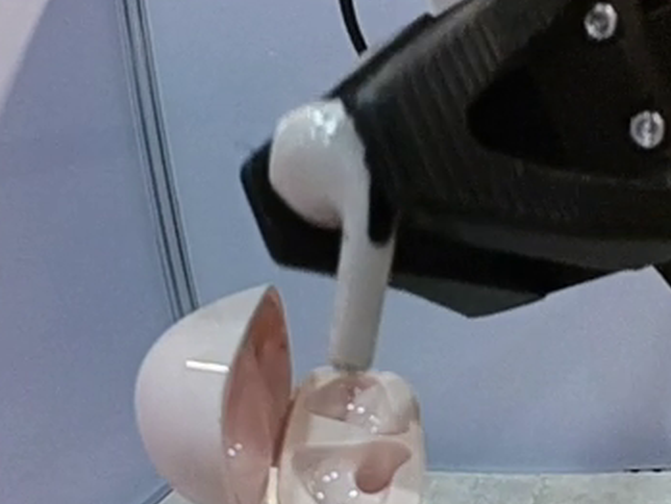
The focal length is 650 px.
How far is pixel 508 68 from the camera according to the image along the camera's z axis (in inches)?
3.59

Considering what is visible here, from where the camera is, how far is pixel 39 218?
753 millimetres

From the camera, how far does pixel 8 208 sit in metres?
0.708

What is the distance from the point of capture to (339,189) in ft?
0.261

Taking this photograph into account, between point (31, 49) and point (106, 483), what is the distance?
1.903 feet

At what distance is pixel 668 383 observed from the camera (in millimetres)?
746

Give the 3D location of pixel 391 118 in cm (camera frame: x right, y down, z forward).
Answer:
(0.6, -1.5, 7.4)

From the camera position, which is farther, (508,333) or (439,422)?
(439,422)

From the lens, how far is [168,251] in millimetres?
978

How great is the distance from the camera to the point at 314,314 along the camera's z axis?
36.24 inches

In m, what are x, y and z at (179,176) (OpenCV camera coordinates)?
(-0.234, -0.114, 0.961)

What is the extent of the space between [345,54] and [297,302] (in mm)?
350

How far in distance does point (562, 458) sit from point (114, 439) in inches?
24.07

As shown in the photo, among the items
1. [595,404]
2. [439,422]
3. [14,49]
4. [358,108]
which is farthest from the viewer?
[439,422]

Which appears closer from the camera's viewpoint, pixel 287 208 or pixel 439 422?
pixel 287 208

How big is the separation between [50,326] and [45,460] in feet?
0.551

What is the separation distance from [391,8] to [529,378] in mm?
503

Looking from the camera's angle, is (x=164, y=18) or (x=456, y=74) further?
(x=164, y=18)

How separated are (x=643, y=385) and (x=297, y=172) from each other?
0.806m

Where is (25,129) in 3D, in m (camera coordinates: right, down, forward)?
(-0.382, -0.149, 0.737)

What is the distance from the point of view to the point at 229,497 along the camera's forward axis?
7.4cm

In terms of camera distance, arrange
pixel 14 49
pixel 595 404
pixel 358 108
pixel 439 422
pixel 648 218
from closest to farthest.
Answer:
pixel 358 108 → pixel 648 218 → pixel 14 49 → pixel 595 404 → pixel 439 422

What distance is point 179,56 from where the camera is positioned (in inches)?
35.89
